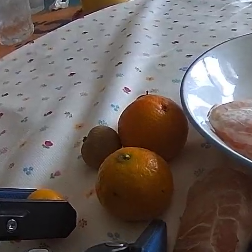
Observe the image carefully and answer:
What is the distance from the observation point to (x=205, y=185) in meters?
0.163

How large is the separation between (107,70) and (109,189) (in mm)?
188

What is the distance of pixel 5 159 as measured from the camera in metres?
0.256

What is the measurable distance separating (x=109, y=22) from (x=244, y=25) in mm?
185

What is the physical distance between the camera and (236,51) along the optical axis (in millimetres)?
261

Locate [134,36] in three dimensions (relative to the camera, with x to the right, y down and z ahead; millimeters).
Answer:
(7, -100, 392)

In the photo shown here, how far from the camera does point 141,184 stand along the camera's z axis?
6.64 inches

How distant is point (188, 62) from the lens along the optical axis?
0.332 m

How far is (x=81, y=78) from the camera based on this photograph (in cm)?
34.3

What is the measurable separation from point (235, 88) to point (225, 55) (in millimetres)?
29

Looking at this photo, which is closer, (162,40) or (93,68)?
(93,68)

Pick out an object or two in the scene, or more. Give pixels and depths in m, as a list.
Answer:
- peeled citrus segment [216, 238]: 0.133 m
- kiwi [100, 146]: 0.215 m

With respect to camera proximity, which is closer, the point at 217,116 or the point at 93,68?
the point at 217,116

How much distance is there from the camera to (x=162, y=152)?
0.669 ft

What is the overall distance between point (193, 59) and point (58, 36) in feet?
0.670

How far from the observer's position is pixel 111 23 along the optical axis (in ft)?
1.567

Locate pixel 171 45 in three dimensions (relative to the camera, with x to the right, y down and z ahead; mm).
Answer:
(48, -87, 377)

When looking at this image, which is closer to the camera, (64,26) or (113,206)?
(113,206)
